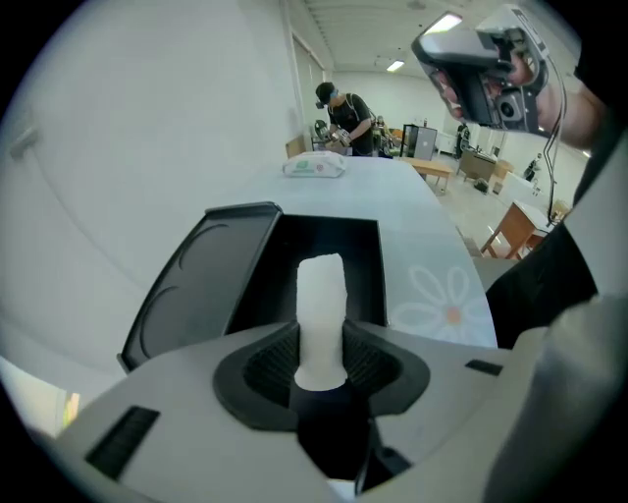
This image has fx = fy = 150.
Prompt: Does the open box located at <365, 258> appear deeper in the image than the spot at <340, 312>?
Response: Yes

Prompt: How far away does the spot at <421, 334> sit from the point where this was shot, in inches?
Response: About 5.2 inches

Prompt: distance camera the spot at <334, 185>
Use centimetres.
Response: About 37.1 centimetres

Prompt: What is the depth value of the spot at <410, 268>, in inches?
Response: About 7.4 inches

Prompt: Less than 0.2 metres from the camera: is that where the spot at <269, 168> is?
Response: No

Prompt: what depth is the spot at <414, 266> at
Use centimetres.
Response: About 19.0 centimetres

